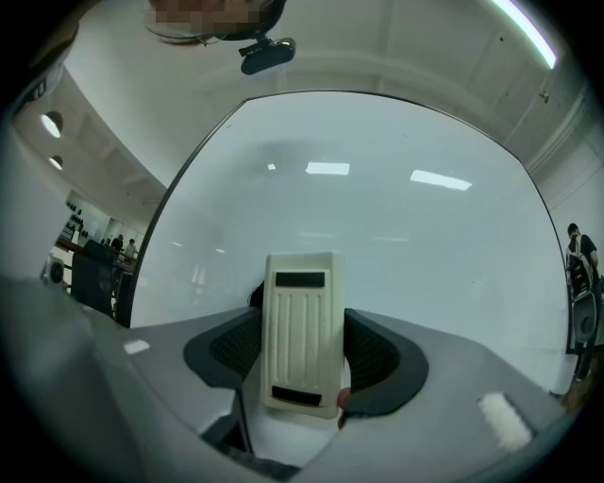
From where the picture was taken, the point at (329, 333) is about 0.076 meters away.
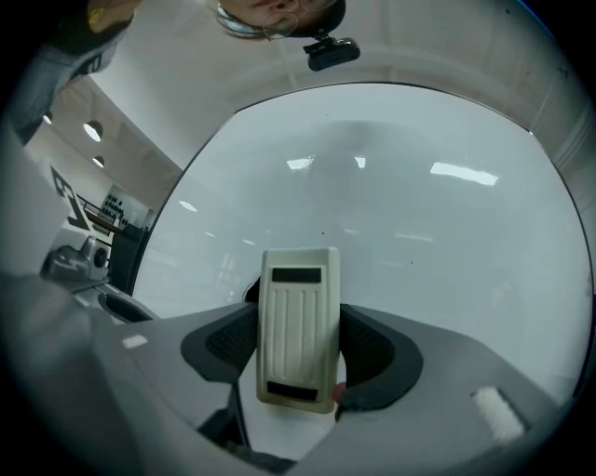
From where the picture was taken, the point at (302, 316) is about 0.080 meters away.
